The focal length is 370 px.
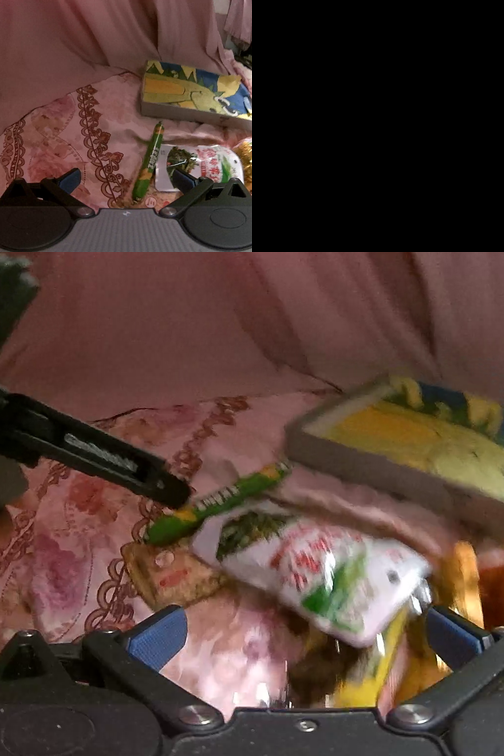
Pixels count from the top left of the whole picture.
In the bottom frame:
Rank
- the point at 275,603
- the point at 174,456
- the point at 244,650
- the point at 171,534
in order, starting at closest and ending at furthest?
1. the point at 244,650
2. the point at 275,603
3. the point at 171,534
4. the point at 174,456

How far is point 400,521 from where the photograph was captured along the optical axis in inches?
11.03

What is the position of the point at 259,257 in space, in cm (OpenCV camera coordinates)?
(-0.2, -35.4, 44.5)

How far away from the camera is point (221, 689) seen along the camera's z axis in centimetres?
19.8

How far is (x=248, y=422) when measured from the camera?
1.457ft

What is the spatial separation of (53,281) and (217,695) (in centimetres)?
59.9

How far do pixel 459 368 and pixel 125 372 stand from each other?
1.790 ft

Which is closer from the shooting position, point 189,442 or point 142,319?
point 189,442

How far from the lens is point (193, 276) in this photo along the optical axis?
514 mm

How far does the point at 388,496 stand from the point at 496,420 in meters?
0.238

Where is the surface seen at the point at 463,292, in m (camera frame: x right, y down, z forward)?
(0.305, -0.330, 0.424)

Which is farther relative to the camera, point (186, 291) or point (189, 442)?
point (186, 291)

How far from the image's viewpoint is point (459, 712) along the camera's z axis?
53 mm

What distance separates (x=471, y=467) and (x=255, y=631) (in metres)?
0.277

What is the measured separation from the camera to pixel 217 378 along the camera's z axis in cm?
53.4

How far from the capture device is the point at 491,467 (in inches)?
13.01

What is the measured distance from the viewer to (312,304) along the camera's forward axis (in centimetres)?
48.3
